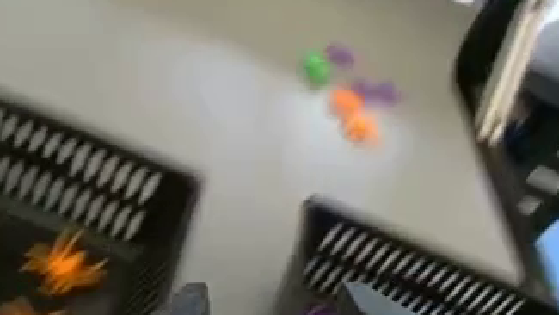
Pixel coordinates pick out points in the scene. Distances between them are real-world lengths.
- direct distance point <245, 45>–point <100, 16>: 4.9 inches.
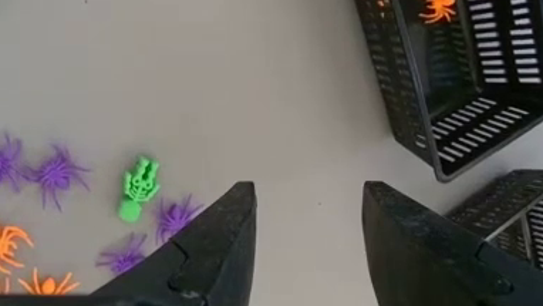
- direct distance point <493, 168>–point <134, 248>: 11.1 inches.
